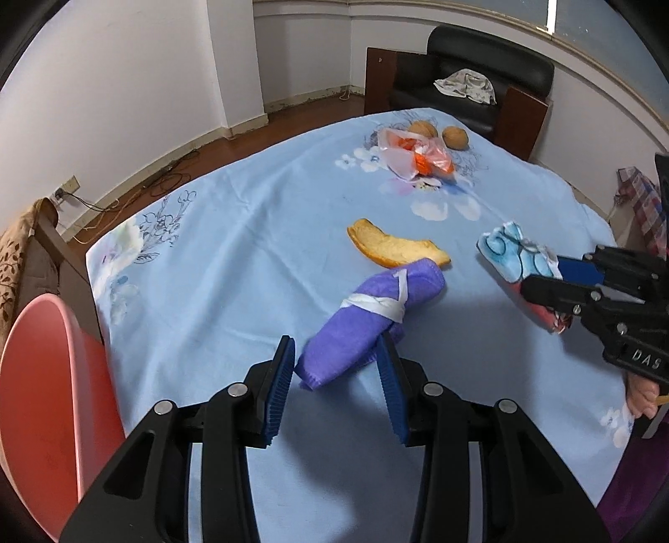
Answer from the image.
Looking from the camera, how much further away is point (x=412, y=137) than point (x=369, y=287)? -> 81 mm
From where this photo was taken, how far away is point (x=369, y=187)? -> 224 mm
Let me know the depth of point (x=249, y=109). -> 1301 mm
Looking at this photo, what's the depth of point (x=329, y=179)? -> 229 mm
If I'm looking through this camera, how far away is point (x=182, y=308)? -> 150 mm
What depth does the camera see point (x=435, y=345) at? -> 140 mm
